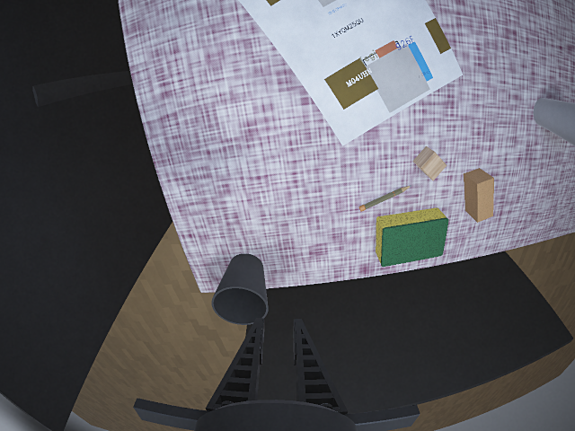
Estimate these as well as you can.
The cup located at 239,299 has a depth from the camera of 44.1 cm.
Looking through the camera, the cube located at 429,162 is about 34.6 cm away.
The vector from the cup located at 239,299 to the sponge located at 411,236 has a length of 28.5 cm.
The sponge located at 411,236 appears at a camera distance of 39.3 cm.
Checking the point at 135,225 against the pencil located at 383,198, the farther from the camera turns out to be the point at 135,225.
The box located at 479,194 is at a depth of 35.6 cm.
